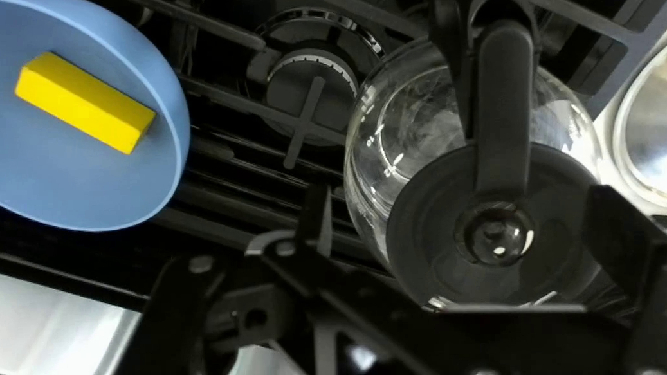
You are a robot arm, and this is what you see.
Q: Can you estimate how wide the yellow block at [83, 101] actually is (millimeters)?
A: 36 millimeters
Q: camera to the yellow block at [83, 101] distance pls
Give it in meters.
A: 0.322 meters
